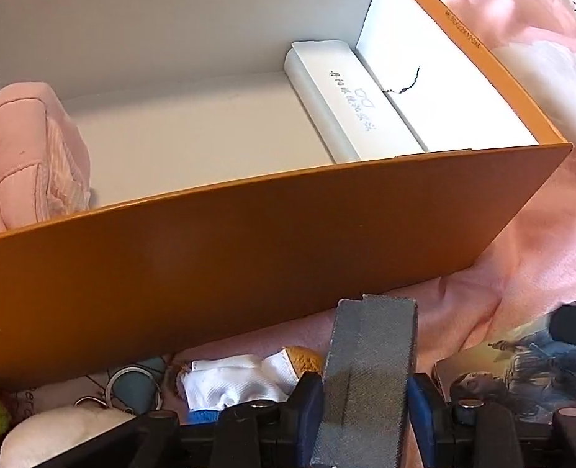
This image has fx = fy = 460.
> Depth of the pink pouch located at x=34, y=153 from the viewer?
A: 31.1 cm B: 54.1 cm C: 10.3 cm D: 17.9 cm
D
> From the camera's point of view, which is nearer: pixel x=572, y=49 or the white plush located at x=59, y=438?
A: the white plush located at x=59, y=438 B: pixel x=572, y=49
A
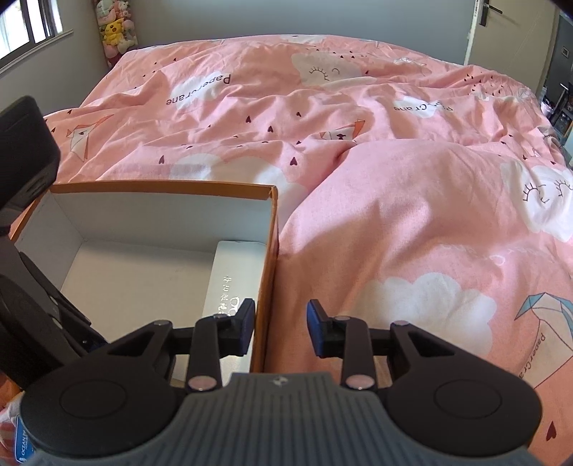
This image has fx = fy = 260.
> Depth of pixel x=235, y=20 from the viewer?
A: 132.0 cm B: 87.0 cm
A
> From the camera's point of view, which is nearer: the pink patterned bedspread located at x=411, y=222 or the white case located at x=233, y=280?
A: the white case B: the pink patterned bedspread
B
